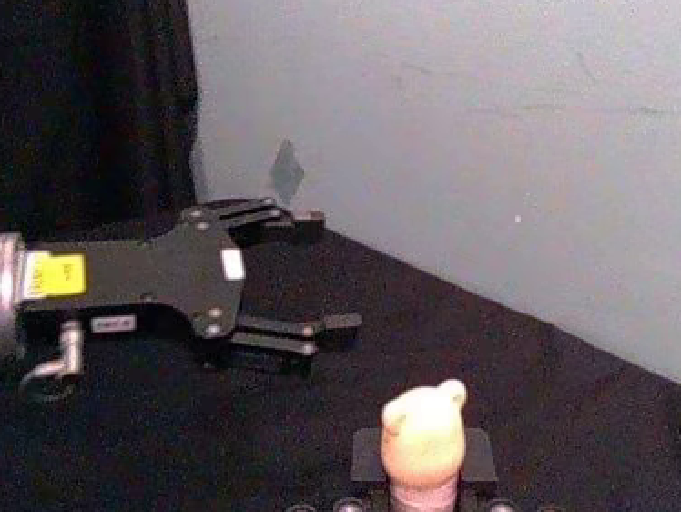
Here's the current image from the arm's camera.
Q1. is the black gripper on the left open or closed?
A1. it's open, with its two fingers spread apart.

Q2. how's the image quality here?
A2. it's pretty grainy and a bit soft, with dark areas that are hard to make out.

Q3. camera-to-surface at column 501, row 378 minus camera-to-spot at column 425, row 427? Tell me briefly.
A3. Approximately 35.6 centimeters.

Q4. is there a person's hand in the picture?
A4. no, none in view

